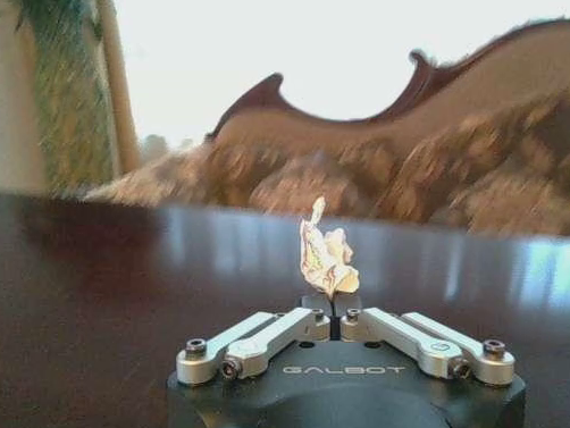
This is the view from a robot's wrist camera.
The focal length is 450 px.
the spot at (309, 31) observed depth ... 178.2 cm.
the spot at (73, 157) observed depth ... 208.3 cm.
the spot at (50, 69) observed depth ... 190.9 cm.
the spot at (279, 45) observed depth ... 185.1 cm.
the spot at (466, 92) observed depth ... 156.7 cm.
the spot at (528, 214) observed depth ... 120.9 cm.
